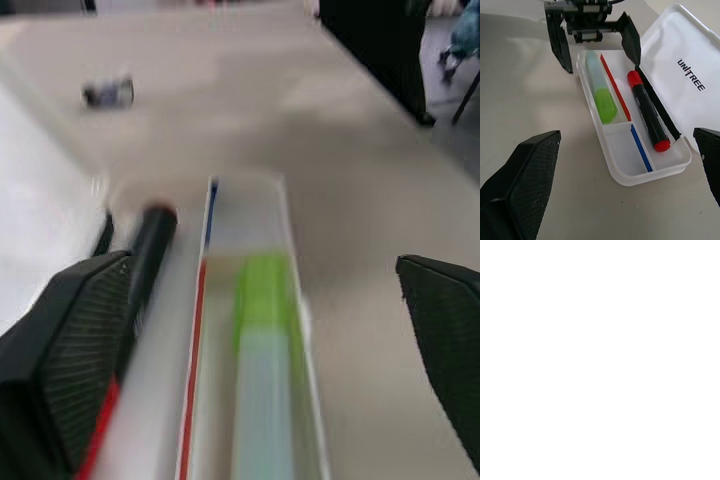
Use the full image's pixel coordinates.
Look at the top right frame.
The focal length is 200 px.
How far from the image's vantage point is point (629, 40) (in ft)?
0.808

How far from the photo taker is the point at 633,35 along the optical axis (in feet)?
0.789

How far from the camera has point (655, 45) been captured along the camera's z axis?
0.274 meters

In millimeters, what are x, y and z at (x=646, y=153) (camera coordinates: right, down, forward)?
(47, 34, 196)

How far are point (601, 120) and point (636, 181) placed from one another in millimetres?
76

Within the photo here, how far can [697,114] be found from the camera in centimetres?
21.6

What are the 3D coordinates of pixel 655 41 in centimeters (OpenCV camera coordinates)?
(7.9, -11.3, 27.5)

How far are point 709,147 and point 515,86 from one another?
0.717 ft

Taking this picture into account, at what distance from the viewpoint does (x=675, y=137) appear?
0.215 metres

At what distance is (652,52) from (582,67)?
103mm

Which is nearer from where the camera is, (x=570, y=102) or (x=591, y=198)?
(x=591, y=198)

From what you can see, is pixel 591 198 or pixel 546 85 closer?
pixel 591 198

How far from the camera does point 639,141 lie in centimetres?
20.6

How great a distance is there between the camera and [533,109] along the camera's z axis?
21.8 cm

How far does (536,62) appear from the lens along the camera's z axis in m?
0.267

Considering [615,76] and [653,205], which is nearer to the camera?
[653,205]

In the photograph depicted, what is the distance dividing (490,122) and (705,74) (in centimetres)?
23.6
